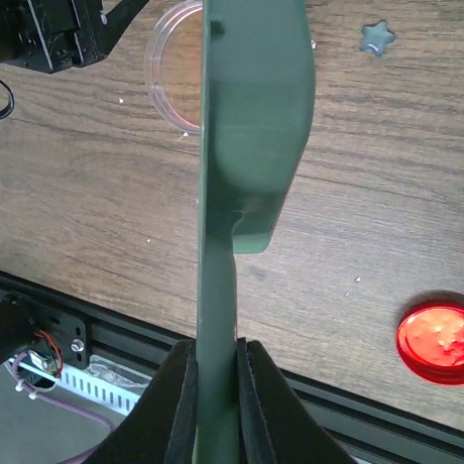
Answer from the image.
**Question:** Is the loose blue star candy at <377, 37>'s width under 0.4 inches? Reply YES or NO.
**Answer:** NO

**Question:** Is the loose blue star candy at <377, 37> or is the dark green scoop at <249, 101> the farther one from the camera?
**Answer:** loose blue star candy

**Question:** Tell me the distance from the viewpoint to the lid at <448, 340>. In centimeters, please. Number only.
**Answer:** 29.0

